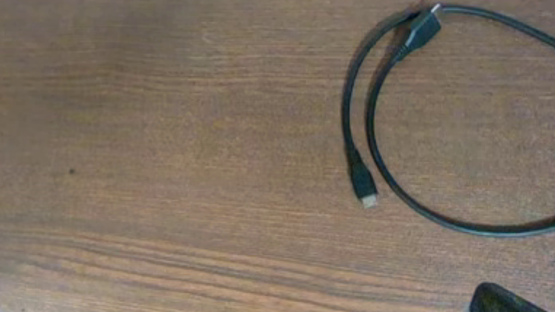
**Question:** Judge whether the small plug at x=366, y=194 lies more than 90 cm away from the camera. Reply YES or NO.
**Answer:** NO

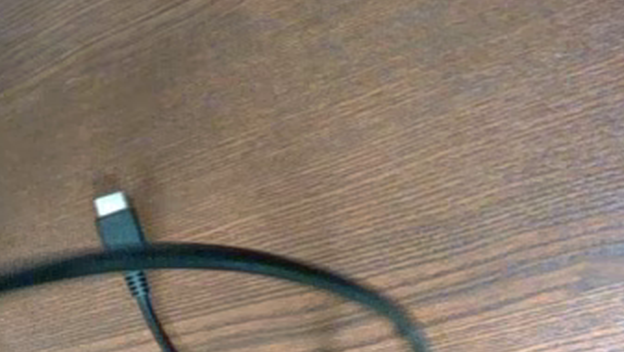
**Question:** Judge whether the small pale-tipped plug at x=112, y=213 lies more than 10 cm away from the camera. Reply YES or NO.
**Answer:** YES

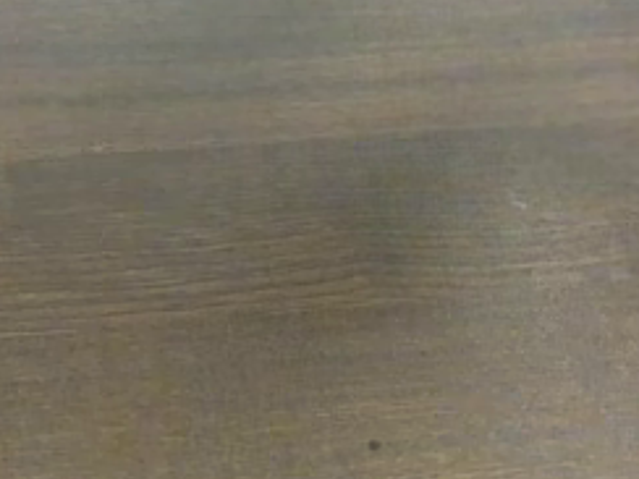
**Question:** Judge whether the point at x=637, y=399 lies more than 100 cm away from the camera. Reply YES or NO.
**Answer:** NO

